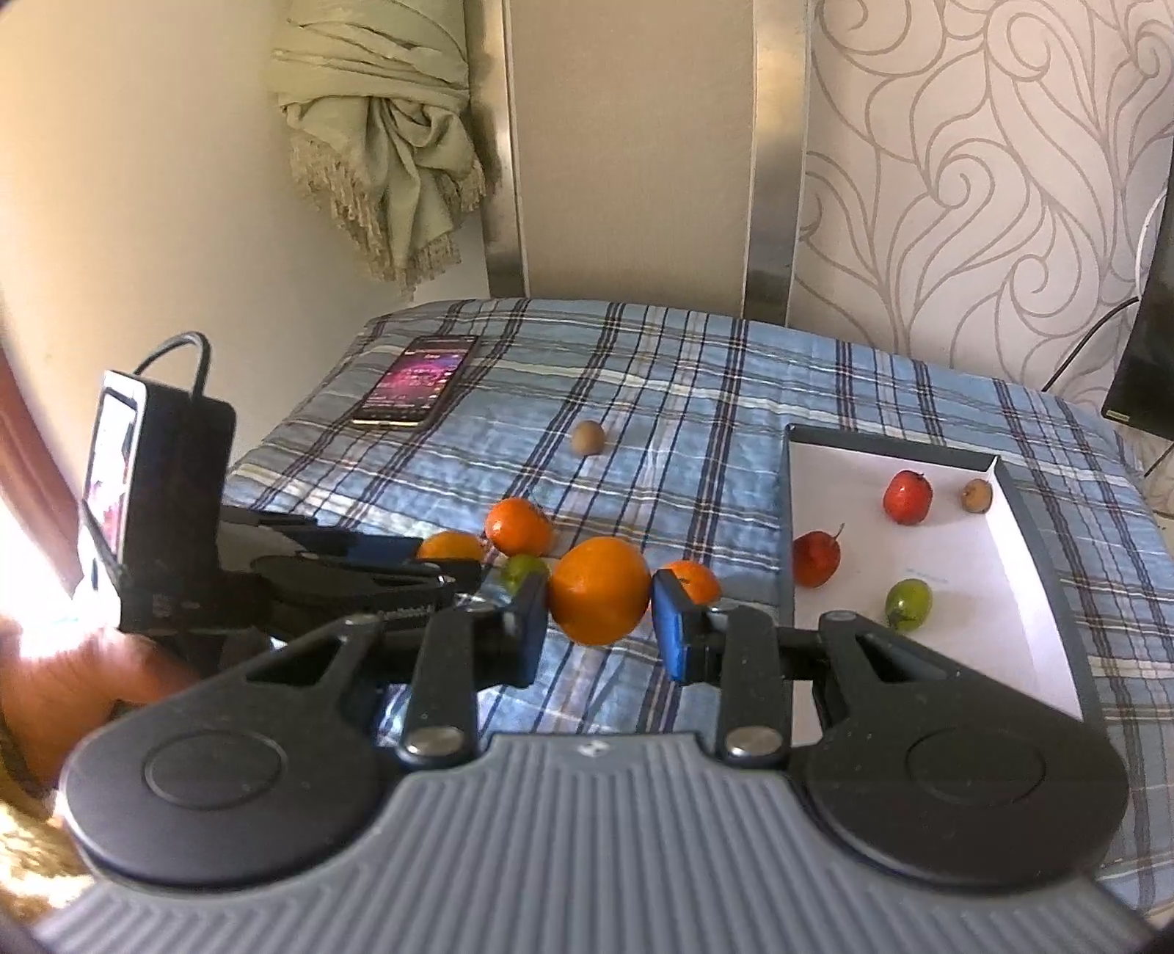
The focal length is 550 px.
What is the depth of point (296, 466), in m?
0.397
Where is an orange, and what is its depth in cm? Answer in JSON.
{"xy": [515, 525], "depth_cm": 30.5}
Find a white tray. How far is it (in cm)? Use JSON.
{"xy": [1000, 617], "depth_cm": 25.3}
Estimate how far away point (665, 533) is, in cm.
33.4
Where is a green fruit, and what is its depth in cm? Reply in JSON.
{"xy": [910, 601], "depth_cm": 24.6}
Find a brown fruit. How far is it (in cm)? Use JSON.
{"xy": [976, 494], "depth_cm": 32.0}
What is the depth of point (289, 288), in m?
0.562
